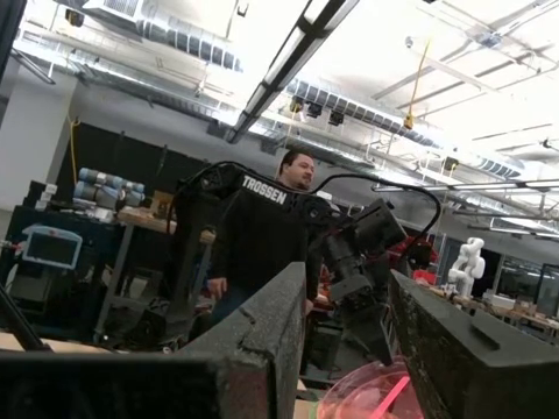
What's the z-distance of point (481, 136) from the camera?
~13.3 ft
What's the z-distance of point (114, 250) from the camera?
~8.3 ft
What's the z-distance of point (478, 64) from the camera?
~9.8 ft
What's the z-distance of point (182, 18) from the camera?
~11.5 ft
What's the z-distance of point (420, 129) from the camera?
~13.3 ft
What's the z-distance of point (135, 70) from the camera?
~14.2 ft
